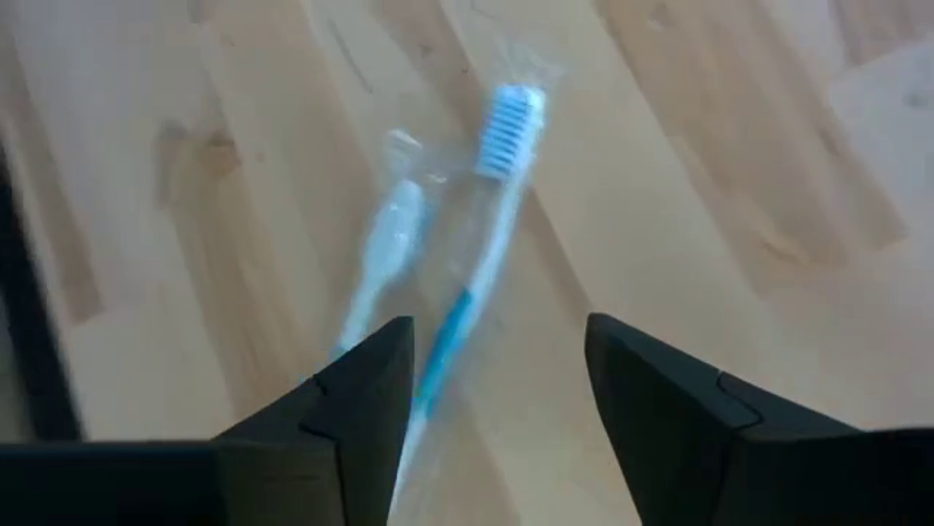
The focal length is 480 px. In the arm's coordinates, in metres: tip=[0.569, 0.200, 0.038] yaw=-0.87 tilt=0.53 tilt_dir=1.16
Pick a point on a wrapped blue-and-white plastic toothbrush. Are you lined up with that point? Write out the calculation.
Wrapped blue-and-white plastic toothbrush: at (496, 241)
Going straight down, the gripper lands at: (526, 333)
Gap right in the image ≈ -0.007 m
Gap up in the image ≈ 0.027 m
Image right, in the arm's axes = (cos(yaw), sin(yaw)) = (cos(-0.87), sin(-0.87)) = (0.645, -0.764)
Image up, in the arm's axes = (-sin(yaw), cos(yaw)) = (0.764, 0.645)
Move = gap right * image right + gap up * image up = -0.007 * (0.645, -0.764) + 0.027 * (0.764, 0.645) = (0.016, 0.023) m
New position = tip + move = (0.569, 0.200) + (0.016, 0.023) = (0.585, 0.223) m
Distance to move = sqrt(0.016^2 + 0.023^2) = 0.028 m
Lined up (within 0.02 m)? 0.028 >= 0.02, so no
